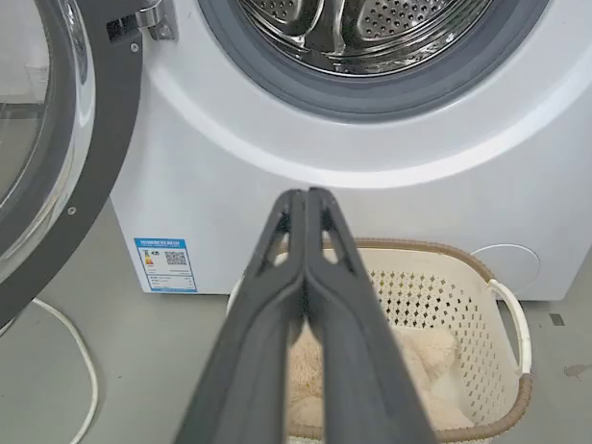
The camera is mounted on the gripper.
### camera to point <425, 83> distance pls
roughly 476 millimeters

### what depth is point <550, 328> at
roughly 674 millimeters

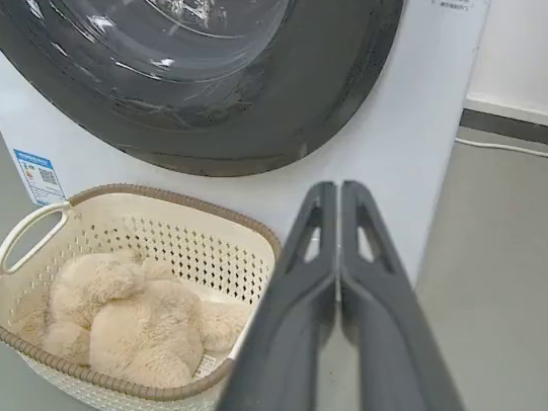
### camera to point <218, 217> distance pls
roughly 643 millimeters

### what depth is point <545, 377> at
roughly 627 millimeters

